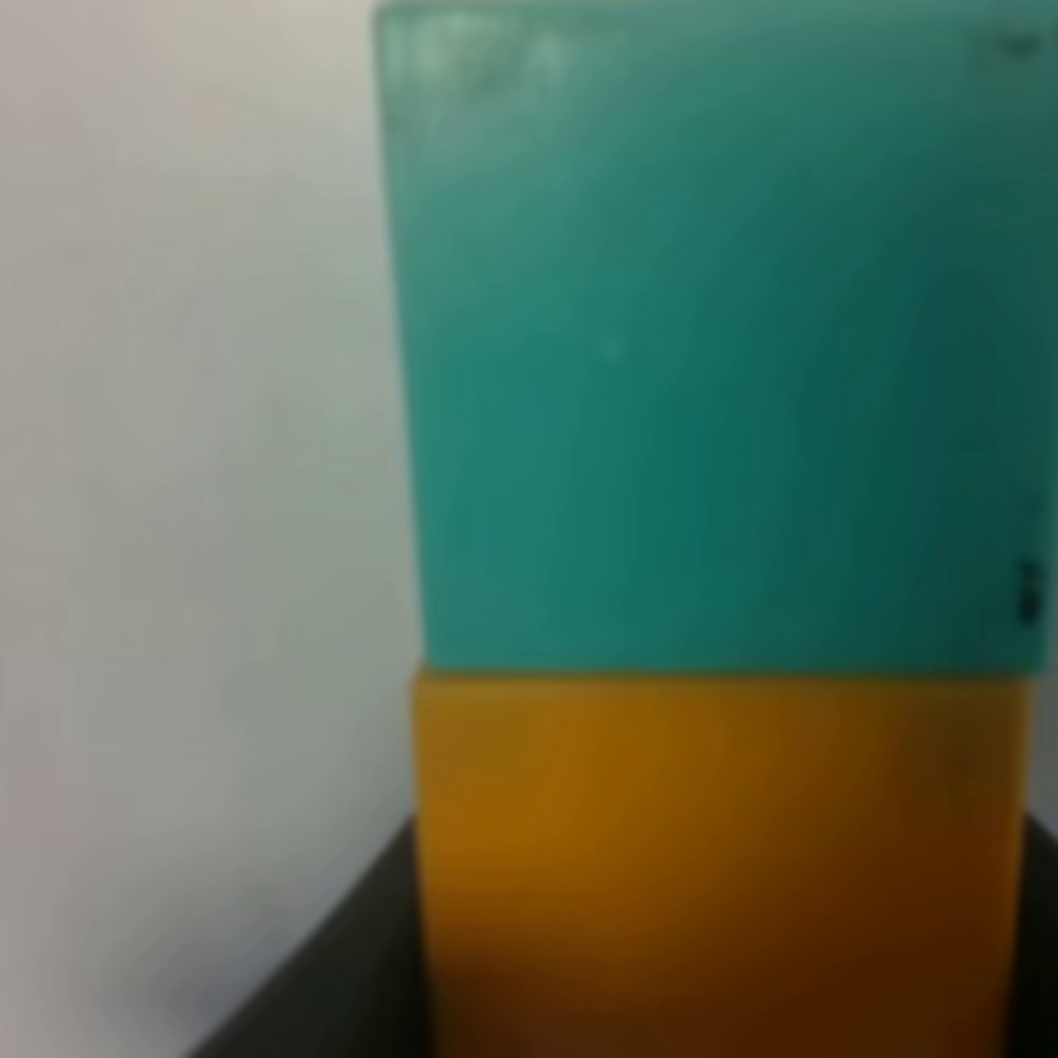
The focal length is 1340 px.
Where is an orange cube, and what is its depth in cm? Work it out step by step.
Location: (715, 860)
Opposite edges: (419, 865), (1019, 865)
Apparent span = 1019 - 419 = 600 px
True span ≈ 4.4 cm
Distance = focal length * true span / apparent span = 1340 * 4.4 / 600 = 9.8 cm
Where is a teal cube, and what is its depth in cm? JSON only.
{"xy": [737, 353], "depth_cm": 8.7}
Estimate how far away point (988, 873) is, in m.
0.098
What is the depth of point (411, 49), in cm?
8.0
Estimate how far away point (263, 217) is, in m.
0.115
